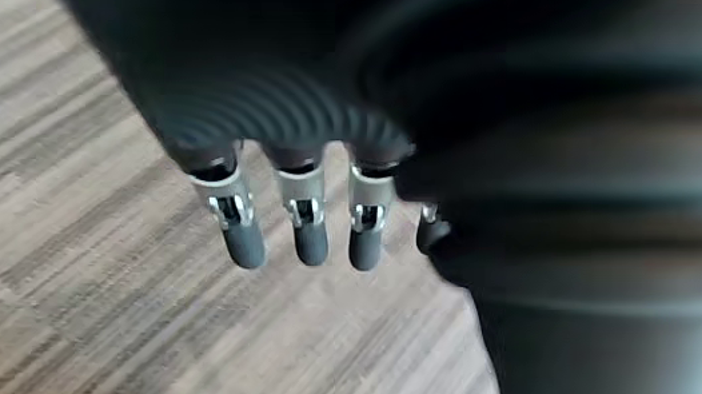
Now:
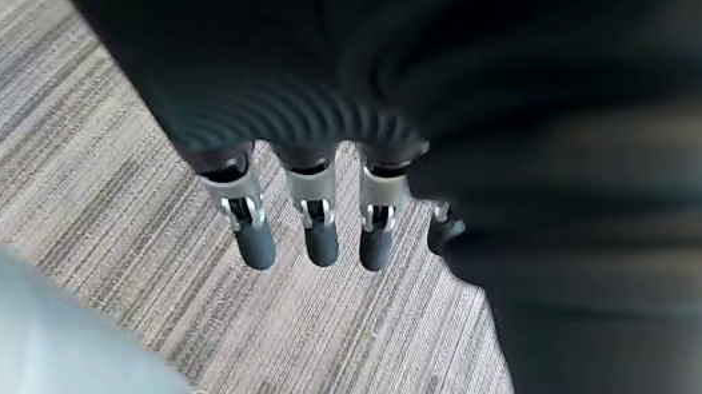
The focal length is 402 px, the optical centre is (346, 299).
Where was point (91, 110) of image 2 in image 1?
hidden
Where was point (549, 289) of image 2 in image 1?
on the gripper
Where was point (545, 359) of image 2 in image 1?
on the gripper
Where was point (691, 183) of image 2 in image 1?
on the gripper
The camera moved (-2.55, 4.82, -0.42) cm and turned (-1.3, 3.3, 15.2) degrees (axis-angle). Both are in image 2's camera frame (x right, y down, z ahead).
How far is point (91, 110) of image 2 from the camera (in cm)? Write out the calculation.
Same point in image 1: hidden, so can't triangulate
Depth by eye ≈ 60.3 cm
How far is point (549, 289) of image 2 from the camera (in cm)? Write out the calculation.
Same point in image 1: it moves with the camera, so can't triangulate
Depth by eye ≈ 6.3 cm
